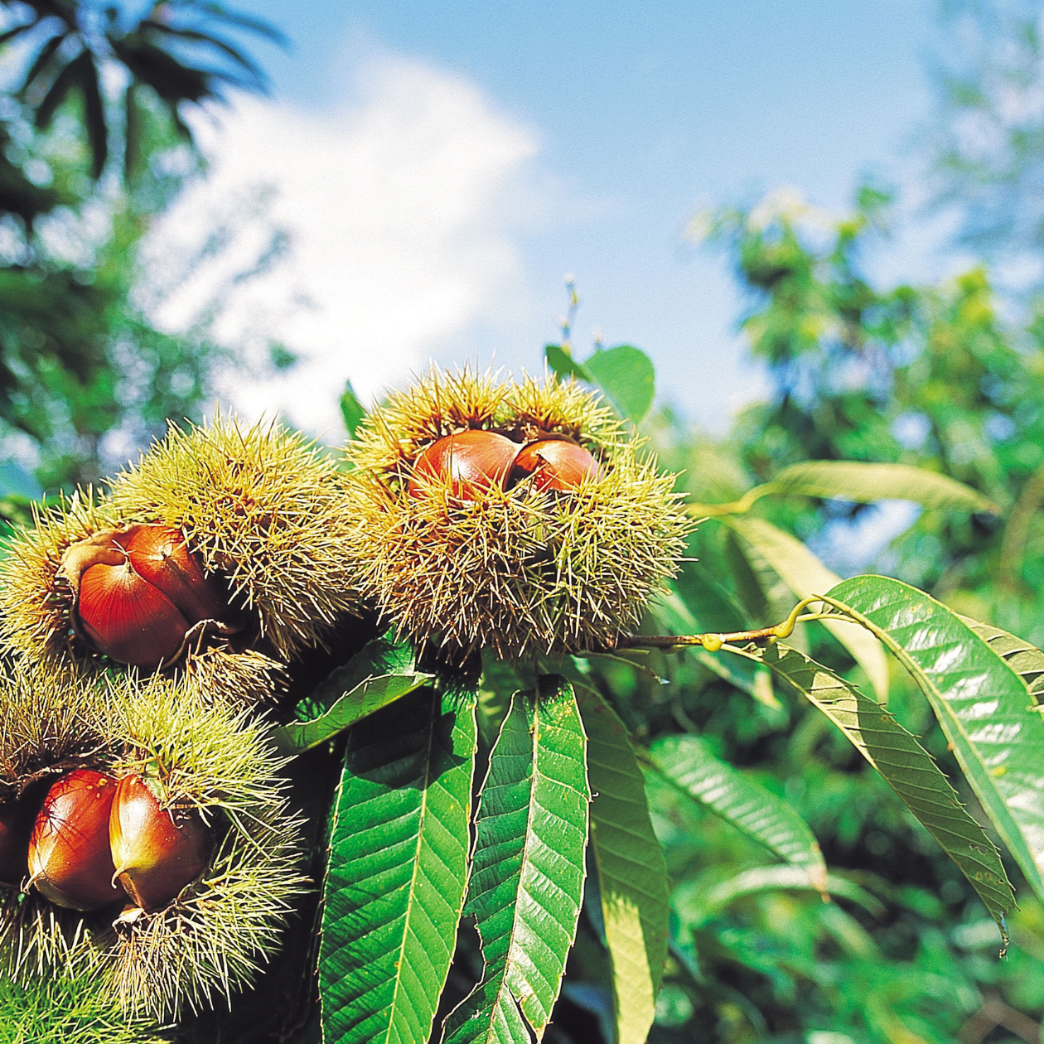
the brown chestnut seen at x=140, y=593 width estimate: 2.9 cm
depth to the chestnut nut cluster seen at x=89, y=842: 19.3 cm
